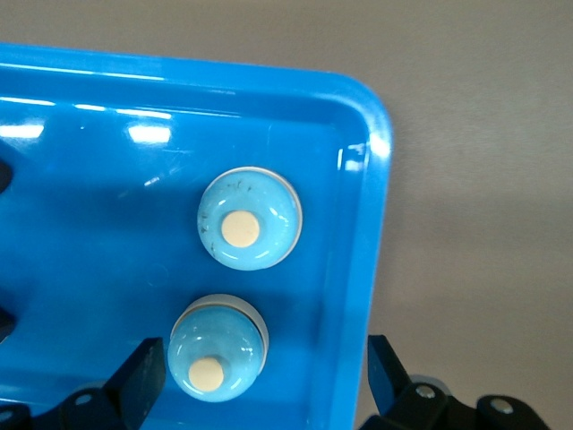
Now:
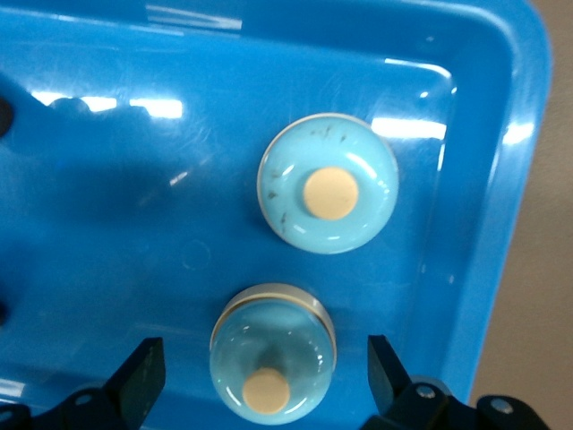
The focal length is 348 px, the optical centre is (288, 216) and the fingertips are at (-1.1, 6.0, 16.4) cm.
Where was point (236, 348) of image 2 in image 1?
[186, 344]
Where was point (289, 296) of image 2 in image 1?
[226, 302]
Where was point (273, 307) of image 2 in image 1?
[213, 312]
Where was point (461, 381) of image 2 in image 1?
[351, 359]
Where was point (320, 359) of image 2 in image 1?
[248, 349]
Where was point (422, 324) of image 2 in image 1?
[327, 317]
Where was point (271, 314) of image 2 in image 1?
[211, 317]
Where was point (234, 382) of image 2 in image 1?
[183, 369]
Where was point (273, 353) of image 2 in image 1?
[212, 346]
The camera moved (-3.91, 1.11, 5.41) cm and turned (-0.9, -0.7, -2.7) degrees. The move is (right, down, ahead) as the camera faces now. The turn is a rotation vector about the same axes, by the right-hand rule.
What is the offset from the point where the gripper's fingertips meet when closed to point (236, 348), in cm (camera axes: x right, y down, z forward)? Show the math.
In image 1: (186, 344)
Lens distortion: small
Corrected for the turn = (186, 344) rotated by (0.9, 0.7, 2.7) degrees = (185, 333)
Shift in x = 185 - 236 = -51 px
Pixels from centre = 185 - 288 = -103 px
Depth = (focal length · move right - pixels from centre · move ahead) / shift = (348 · (-3.91) - (-103) · 5.41) / (-51) = (-1360.68 - (-557.23)) / (-51) = -803.45 / (-51) = 15.8 cm
Right of the camera = (x - centre x) · depth / focal length = (236 - 288) · 15.8 / 348 = -2.4 cm
Down from the camera = (y - centre y) · depth / focal length = (348 - 216) · 15.8 / 348 = 6.0 cm
From the fingertips = (right, down, depth) - fingertips = (-2.4, 6.0, 15.8) - (-1.1, 6.0, 16.4) = (-1.3, 0.0, -0.6) cm
Between the fingers? yes
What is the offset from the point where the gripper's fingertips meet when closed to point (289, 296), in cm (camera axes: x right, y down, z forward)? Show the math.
In image 1: (226, 302)
Lens distortion: small
Corrected for the turn = (226, 302) rotated by (0.9, 0.7, 2.7) degrees = (227, 293)
Shift in x = 227 - 289 = -62 px
Pixels from centre = 227 - 288 = -61 px
Depth = (focal length · move right - pixels from centre · move ahead) / shift = (348 · (-3.91) - (-61) · 5.41) / (-62) = (-1360.68 - (-330.01)) / (-62) = -1030.67 / (-62) = 16.6 cm
Right of the camera = (x - centre x) · depth / focal length = (289 - 288) · 16.6 / 348 = 0.0 cm
Down from the camera = (y - centre y) · depth / focal length = (296 - 216) · 16.6 / 348 = 3.8 cm
From the fingertips = (right, down, depth) - fingertips = (0.0, 3.8, 16.6) - (-1.1, 6.0, 16.4) = (1.1, -2.2, 0.2) cm
Between the fingers? no
